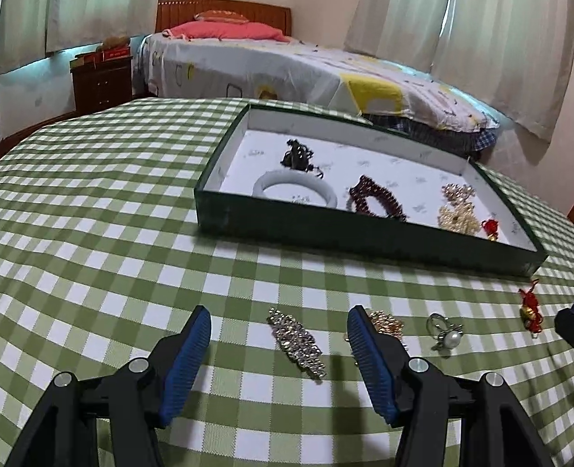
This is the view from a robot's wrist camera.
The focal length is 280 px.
Checking: how far is pixel [376, 177] from my camera right now? Reply in plain English.
Answer: 28.5 cm, roughly.
Tell me the distance from the viewpoint to pixel [44, 245]. Reply in plain English.
Answer: Looks like 14.7 cm.
Between pixel [366, 182] and pixel [87, 315], which is further from where the shot was taken? Reply in plain English.
Answer: Pixel [366, 182].
How far is pixel [467, 355] from where the picture was taken? Reply in plain English.
Answer: 13.7 cm, roughly.
between pixel [255, 252] and pixel [311, 22] which is further from camera
Reply in plain English.
Answer: Looks like pixel [311, 22].
